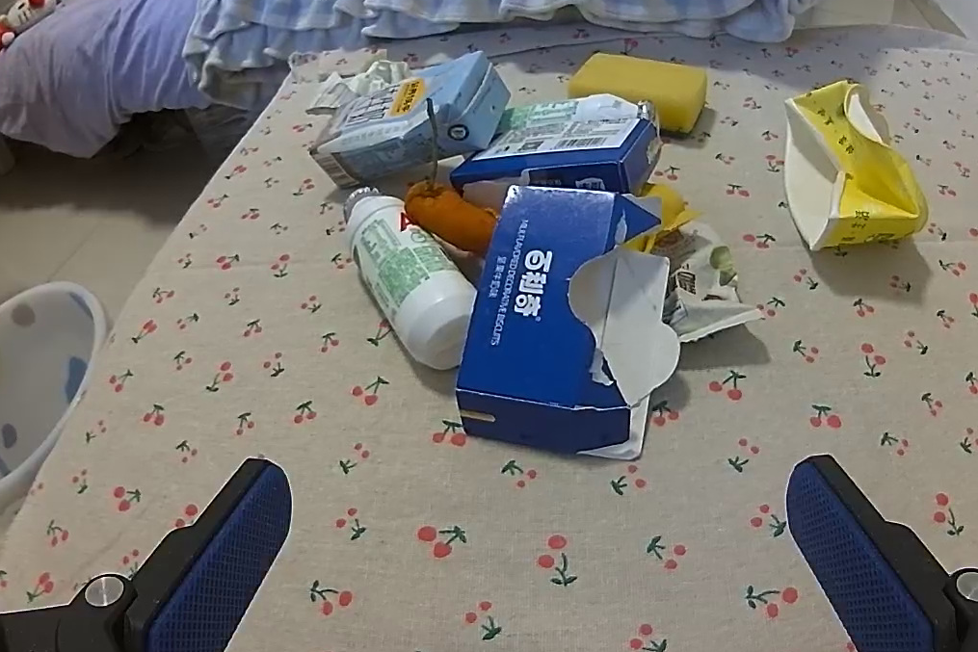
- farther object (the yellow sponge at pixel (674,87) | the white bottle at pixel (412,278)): yellow sponge
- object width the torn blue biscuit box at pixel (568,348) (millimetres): 81
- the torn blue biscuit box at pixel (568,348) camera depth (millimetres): 217
